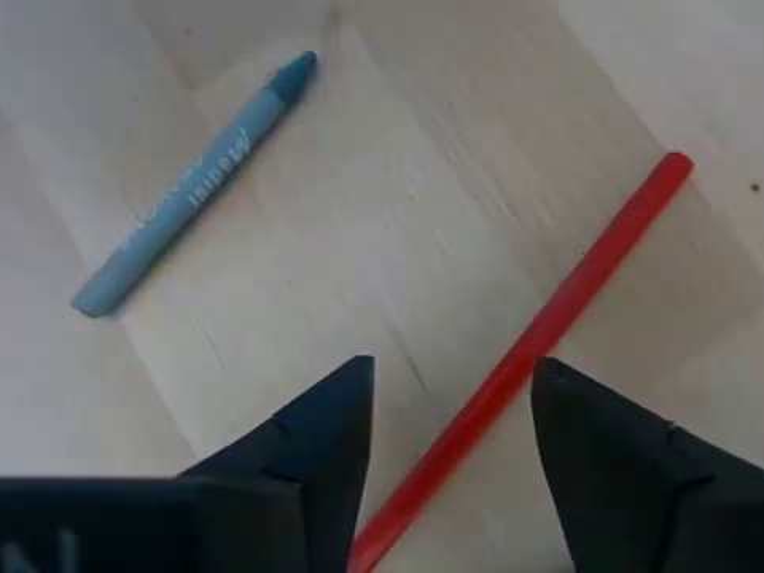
A scan reads the image's pixels row by row starting from the top. Which does it reach first, the grey-blue crayon at x=191, y=188 or the plain red pencil at x=535, y=344?
the grey-blue crayon
Turning the picture a quarter turn counterclockwise, is the grey-blue crayon at x=191, y=188 then above or below the plain red pencil at x=535, y=344?
below
Which of the gripper's sides, left or right, faces the grey-blue crayon at x=191, y=188 from the wrist camera's view?
left
